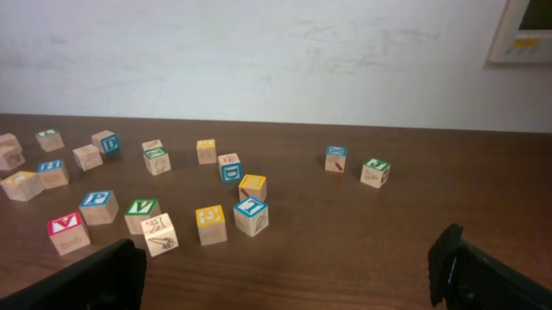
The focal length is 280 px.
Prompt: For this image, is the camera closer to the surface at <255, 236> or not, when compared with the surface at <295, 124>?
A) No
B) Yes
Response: B

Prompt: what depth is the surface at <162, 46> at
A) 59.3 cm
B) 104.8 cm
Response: A

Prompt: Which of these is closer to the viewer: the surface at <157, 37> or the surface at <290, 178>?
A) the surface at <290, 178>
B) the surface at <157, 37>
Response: A

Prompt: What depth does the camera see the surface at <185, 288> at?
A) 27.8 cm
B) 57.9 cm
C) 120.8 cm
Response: A

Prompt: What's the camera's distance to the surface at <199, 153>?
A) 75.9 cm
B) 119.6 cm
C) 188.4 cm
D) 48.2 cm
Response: D

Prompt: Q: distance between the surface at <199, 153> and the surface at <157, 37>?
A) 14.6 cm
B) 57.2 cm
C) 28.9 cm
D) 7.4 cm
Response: C

